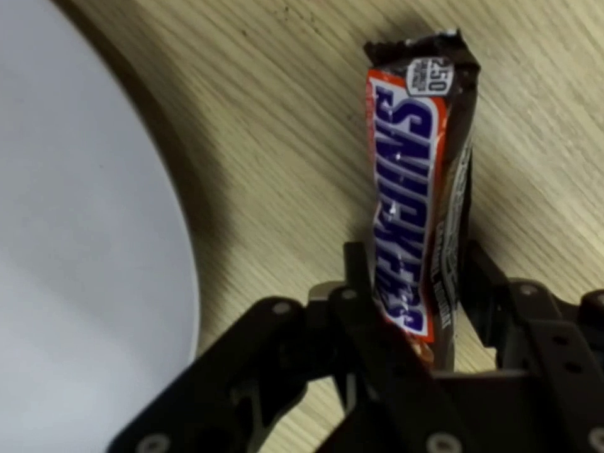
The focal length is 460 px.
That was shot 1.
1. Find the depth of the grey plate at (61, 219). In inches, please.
7.1 inches.
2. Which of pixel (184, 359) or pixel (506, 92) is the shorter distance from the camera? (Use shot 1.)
Pixel (506, 92).
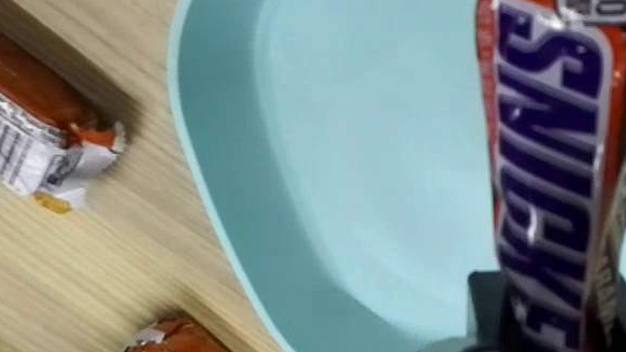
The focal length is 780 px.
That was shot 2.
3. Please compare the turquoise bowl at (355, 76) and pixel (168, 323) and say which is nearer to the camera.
The turquoise bowl at (355, 76).
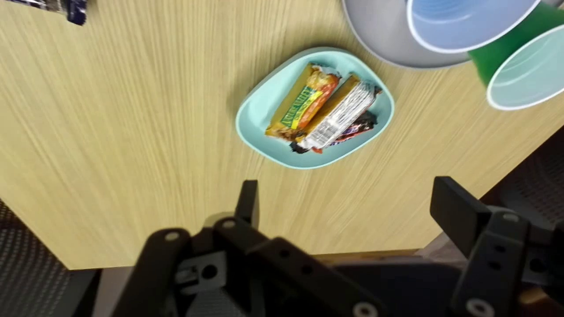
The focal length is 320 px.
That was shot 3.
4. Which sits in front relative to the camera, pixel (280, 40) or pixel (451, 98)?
Pixel (280, 40).
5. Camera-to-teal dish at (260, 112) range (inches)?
16.9 inches.
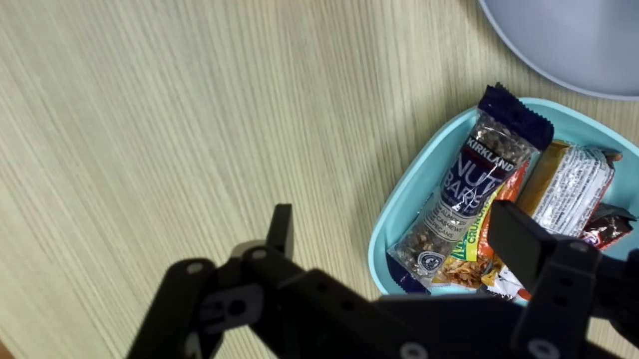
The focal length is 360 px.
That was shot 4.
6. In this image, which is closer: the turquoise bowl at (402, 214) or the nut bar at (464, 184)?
The nut bar.
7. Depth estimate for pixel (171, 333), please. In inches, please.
3.2 inches.
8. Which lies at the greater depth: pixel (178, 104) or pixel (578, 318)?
Pixel (178, 104).
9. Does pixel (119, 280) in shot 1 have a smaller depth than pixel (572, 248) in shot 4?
No.
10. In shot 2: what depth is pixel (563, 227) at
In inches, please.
4.7 inches.
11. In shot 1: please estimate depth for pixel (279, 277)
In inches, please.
7.3 inches.
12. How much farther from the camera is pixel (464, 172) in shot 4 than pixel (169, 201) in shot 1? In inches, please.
2.4 inches.
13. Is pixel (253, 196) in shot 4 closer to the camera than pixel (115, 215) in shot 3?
Yes.
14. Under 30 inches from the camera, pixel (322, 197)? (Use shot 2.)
Yes.
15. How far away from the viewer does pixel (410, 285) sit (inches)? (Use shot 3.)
3.4 inches.
